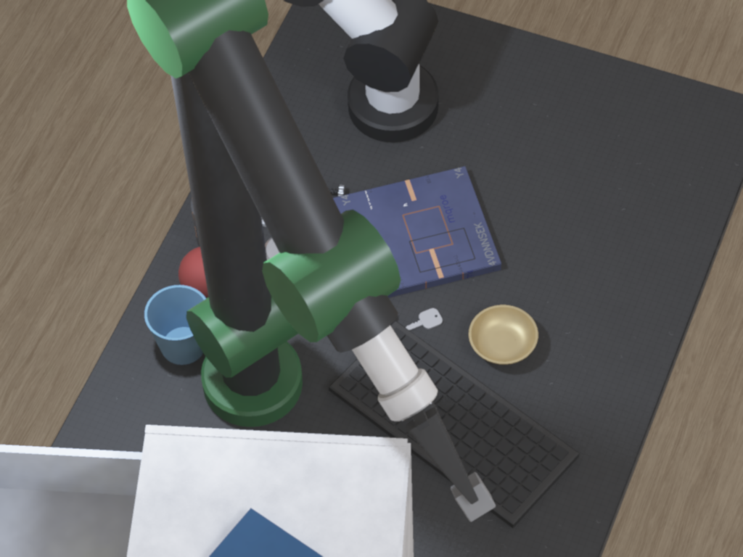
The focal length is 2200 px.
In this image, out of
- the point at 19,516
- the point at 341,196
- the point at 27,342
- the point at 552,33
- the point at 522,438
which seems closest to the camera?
the point at 19,516

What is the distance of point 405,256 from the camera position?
2893mm

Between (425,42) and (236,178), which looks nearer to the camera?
(236,178)

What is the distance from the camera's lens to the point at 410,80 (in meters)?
2.899

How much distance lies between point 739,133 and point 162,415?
0.880 m

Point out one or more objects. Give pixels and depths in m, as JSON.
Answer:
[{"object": "key", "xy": [427, 320], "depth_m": 2.853}, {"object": "keyboard", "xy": [473, 428], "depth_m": 2.751}]

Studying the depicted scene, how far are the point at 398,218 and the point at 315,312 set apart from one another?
0.746m

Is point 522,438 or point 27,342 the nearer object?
point 522,438

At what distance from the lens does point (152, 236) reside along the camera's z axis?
3867 mm

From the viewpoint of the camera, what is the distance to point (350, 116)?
119.18 inches

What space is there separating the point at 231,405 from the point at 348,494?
0.584 metres

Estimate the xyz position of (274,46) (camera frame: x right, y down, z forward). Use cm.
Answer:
(-13.7, -32.9, 311.3)

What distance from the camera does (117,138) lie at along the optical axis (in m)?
3.988

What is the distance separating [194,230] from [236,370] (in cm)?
34.7

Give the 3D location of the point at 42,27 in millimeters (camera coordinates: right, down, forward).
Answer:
(-617, -472, 4135)

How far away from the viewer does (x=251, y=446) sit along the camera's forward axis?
7.305 feet

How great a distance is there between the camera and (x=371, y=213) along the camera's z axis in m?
2.932

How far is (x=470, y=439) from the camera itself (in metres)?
2.738
